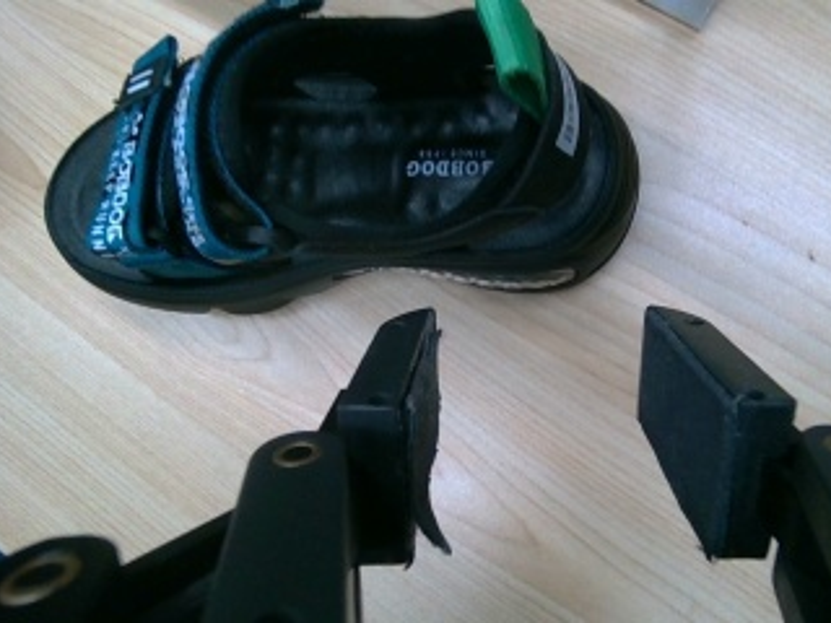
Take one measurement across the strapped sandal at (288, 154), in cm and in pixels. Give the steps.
Physical size ≈ 18.1 cm
Opposite edges: (55, 172), (625, 128)
Size in the image = √((625 - 55)² + (172 - 128)²) = 572 px
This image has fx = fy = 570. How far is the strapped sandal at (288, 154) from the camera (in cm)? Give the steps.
Depth = focal length · physical size / size in the image = 570 · 18.1 / 572 = 18.0 cm
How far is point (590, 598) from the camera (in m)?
0.185
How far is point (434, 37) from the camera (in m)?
0.141
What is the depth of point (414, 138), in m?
0.179
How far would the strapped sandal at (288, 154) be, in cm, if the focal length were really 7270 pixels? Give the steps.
Depth = focal length · physical size / size in the image = 7270 · 18.1 / 572 = 230.0 cm
